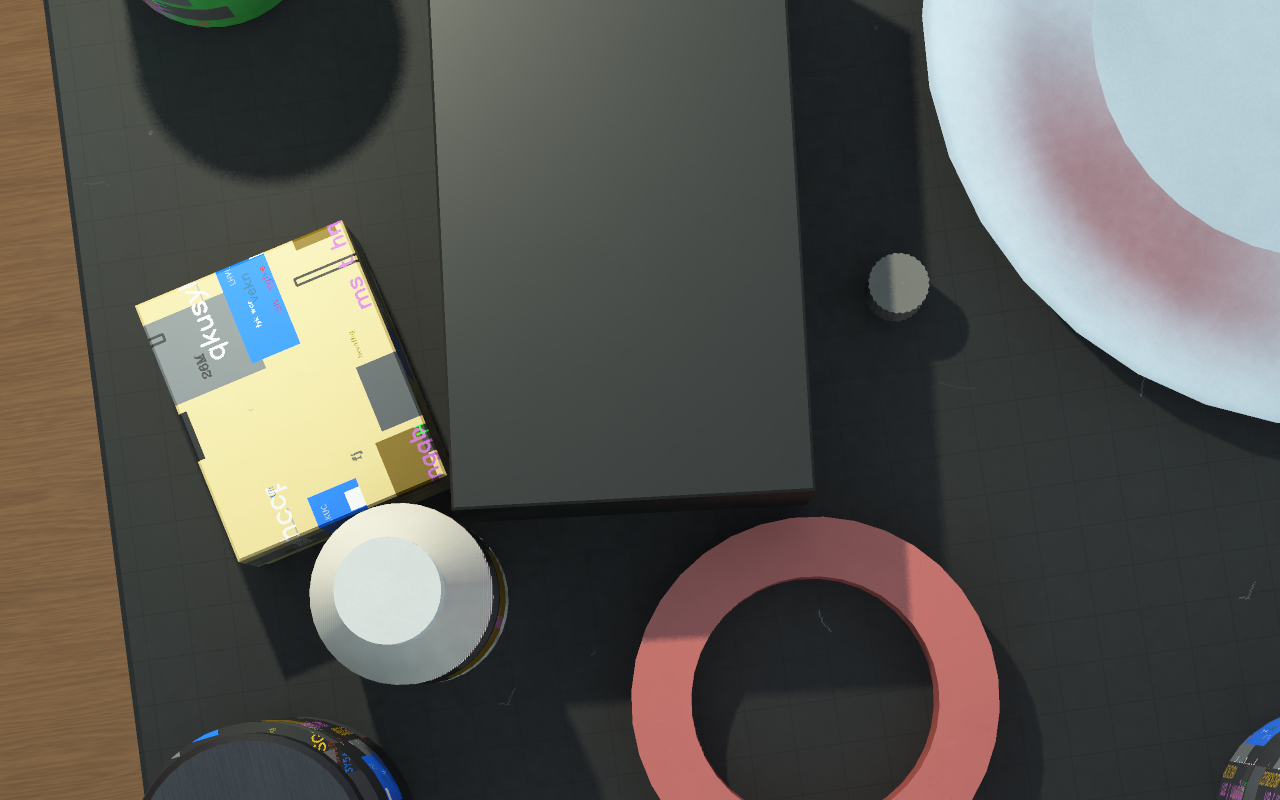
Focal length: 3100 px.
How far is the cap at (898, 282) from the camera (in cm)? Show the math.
True span ~ 2.1 cm
Opposite edges: (881, 317), (911, 257)
Span in pixels = sqrt((911 - 881)**2 + (317 - 257)**2) = 67 px
Depth = focal length * true span / span in pixels = 3100 * 2.1 / 67 = 97.2 cm
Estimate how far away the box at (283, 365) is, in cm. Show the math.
True span ~ 8.5 cm
Opposite edges: (241, 262), (347, 520)
Span in pixels = sqrt((347 - 241)**2 + (520 - 262)**2) = 279 px
Depth = focal length * true span / span in pixels = 3100 * 8.5 / 279 = 94.4 cm
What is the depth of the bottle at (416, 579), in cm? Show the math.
True span ~ 5.2 cm
Opposite edges: (367, 678), (448, 517)
Span in pixels = sqrt((448 - 367)**2 + (678 - 517)**2) = 180 px
Depth = focal length * true span / span in pixels = 3100 * 5.2 / 180 = 89.6 cm
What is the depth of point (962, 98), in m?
0.969
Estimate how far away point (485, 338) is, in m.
0.909
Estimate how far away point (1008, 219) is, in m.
0.965
